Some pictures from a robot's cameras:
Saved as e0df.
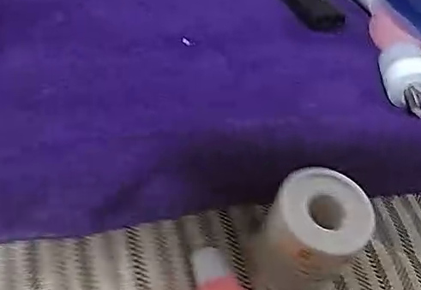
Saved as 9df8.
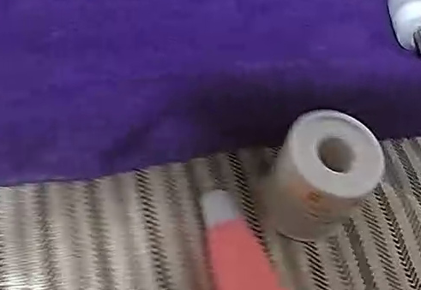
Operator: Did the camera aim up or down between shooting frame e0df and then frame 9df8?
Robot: Down
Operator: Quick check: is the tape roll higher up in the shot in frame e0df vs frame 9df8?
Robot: No
